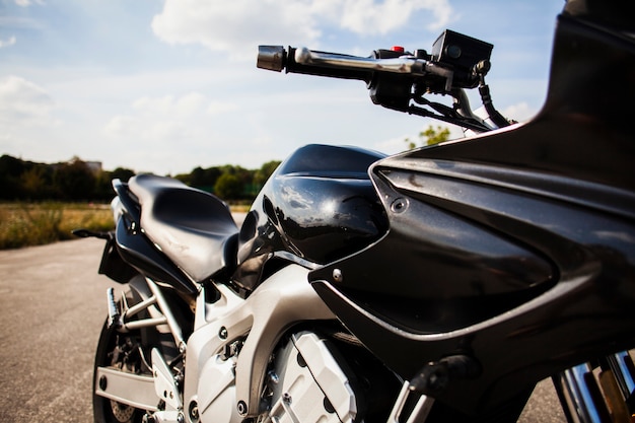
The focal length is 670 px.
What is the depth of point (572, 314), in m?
0.559
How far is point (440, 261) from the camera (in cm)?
62.6
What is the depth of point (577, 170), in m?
0.567
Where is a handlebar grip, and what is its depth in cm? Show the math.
Location: (292, 66)
Edge pixels: (258, 55), (371, 77)
Apparent size = √((371 - 258)² + (77 - 55)²) = 115 px
Actual size ≈ 12.4 cm
Depth = focal length × actual size / apparent size = 670 × 12.4 / 115 = 72.2 cm
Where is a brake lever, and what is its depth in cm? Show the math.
Location: (375, 65)
Edge pixels: (294, 57), (452, 73)
Apparent size = √((452 - 294)² + (73 - 57)²) = 159 px
Actual size ≈ 16.1 cm
Depth = focal length × actual size / apparent size = 670 × 16.1 / 159 = 67.8 cm
